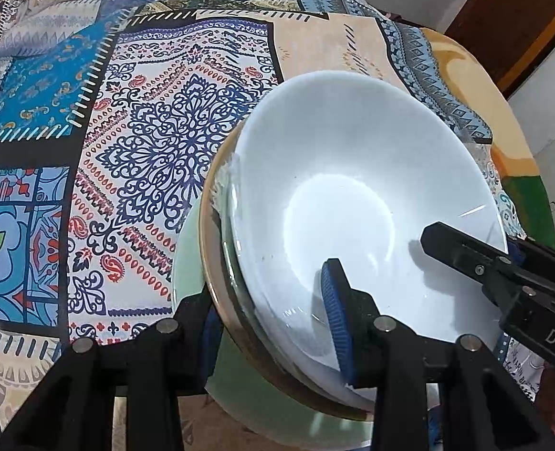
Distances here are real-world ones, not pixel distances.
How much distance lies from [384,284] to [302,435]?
0.09m

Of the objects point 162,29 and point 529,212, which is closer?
point 162,29

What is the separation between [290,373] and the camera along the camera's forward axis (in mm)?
84

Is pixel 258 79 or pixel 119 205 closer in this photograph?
pixel 119 205

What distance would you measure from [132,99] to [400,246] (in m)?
0.23

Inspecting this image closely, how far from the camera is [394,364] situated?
6.3 cm

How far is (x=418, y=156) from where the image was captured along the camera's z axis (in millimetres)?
147

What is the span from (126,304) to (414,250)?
168mm

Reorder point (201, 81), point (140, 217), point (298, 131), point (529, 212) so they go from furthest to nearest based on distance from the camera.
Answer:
1. point (529, 212)
2. point (201, 81)
3. point (140, 217)
4. point (298, 131)

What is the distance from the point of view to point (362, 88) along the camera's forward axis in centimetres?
12.7

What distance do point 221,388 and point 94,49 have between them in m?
0.31

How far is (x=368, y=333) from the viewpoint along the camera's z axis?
7.8cm

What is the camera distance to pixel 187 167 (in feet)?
0.61

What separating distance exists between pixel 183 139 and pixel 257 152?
0.11 m

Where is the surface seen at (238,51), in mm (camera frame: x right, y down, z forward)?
(-37, -164, 242)

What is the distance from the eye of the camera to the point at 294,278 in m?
0.13

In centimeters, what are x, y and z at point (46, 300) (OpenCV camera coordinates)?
(-14.3, 5.2, 13.7)

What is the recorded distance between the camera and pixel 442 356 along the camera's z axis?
0.07 metres

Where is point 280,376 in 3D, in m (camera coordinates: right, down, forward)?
(0.001, 0.049, 0.085)

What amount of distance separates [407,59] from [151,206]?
1.238 ft

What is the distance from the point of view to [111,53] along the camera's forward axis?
22.0 centimetres

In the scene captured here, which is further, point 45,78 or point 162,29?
point 162,29

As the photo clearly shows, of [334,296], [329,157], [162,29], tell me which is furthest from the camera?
[162,29]
